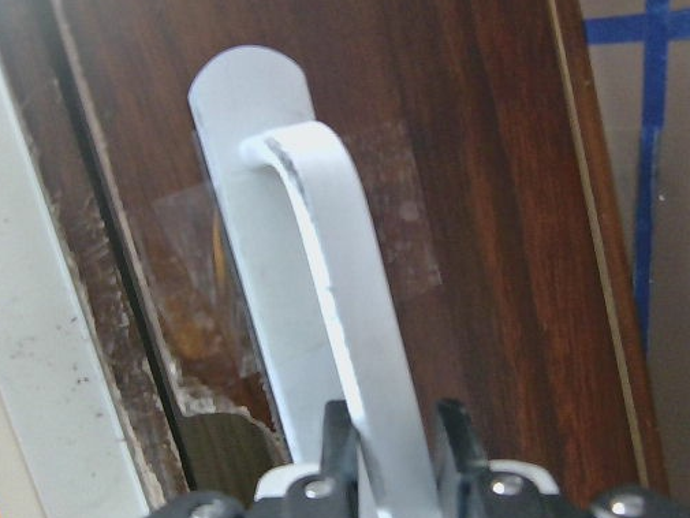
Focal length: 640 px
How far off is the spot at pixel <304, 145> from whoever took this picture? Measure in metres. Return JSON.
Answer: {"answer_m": 0.137}
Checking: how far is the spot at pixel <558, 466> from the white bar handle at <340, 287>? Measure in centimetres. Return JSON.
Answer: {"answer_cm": 16.8}
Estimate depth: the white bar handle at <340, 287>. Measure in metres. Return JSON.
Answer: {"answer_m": 0.133}
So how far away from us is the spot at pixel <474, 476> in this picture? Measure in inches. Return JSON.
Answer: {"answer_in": 4.6}
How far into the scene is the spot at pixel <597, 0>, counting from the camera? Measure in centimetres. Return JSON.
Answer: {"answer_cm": 24.3}
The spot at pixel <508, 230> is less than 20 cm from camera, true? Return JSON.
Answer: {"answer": false}
